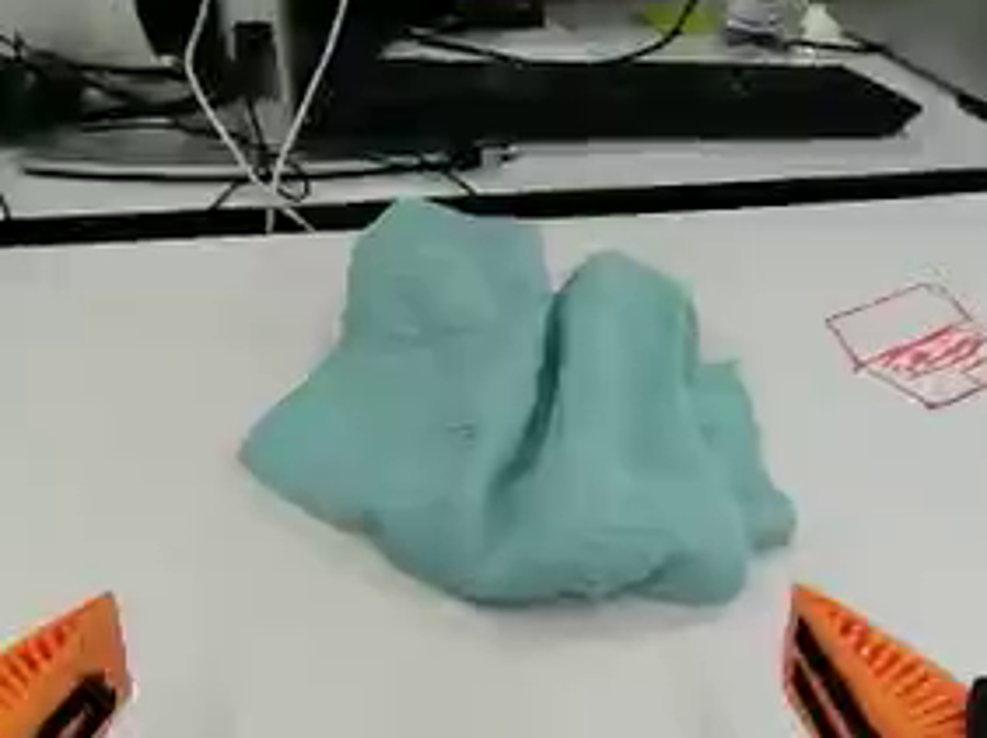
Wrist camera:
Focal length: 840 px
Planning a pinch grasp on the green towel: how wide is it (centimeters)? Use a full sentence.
In reality, the green towel is 20.5 cm wide.
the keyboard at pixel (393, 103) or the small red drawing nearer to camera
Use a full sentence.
Checking the keyboard at pixel (393, 103) against the small red drawing, the one with less depth is the small red drawing.
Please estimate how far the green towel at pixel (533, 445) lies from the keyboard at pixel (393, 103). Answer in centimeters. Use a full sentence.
The straight-line distance between the green towel at pixel (533, 445) and the keyboard at pixel (393, 103) is 34.7 cm.
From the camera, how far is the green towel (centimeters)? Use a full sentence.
Looking through the camera, the green towel is about 32.9 cm away.
